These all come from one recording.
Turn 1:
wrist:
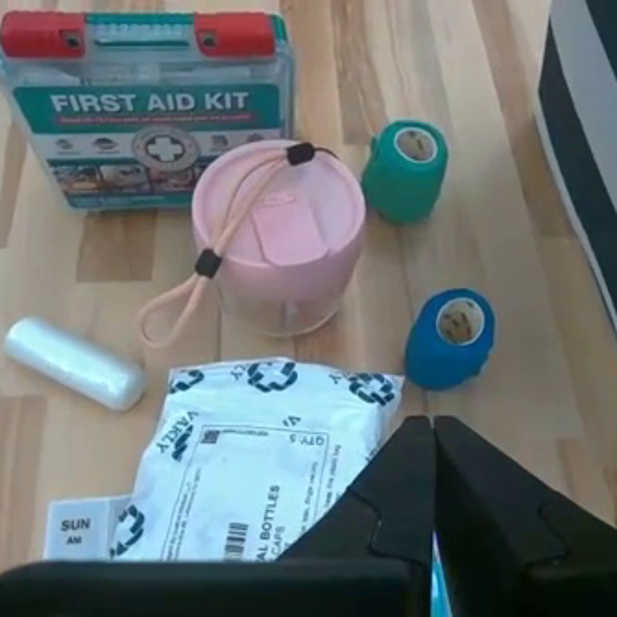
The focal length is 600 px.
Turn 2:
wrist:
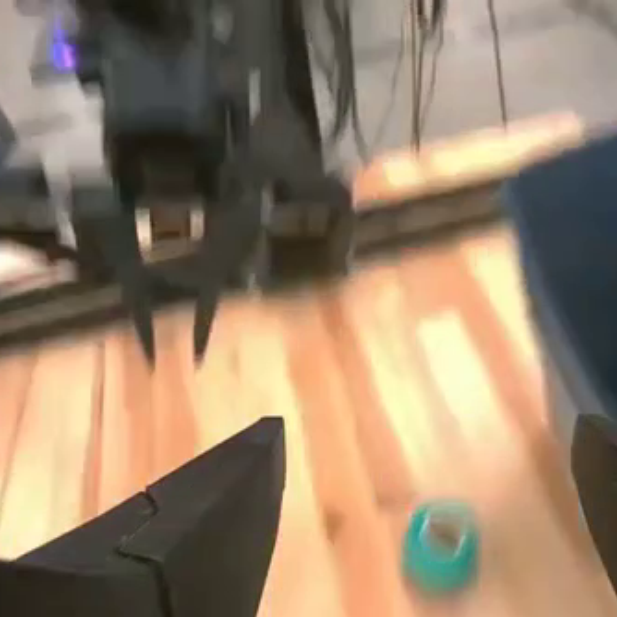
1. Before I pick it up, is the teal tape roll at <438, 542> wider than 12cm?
no
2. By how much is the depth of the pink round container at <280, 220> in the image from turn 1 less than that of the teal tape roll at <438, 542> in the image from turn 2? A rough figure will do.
10cm
